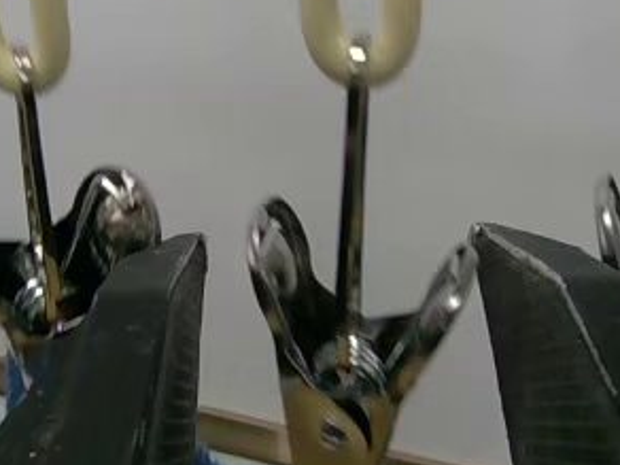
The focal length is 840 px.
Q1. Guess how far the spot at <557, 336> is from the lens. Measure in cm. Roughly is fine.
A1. 8 cm.

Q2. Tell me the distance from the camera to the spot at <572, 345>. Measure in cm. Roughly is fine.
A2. 8 cm.

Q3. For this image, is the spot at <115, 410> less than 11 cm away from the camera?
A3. Yep.

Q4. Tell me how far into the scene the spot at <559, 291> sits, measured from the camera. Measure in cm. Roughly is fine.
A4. 8 cm.

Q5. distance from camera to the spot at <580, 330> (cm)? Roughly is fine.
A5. 8 cm.

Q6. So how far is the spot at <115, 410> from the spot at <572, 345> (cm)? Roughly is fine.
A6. 4 cm.

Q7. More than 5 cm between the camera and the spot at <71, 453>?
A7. Yep.

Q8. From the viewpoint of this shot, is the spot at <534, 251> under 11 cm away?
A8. Yep.

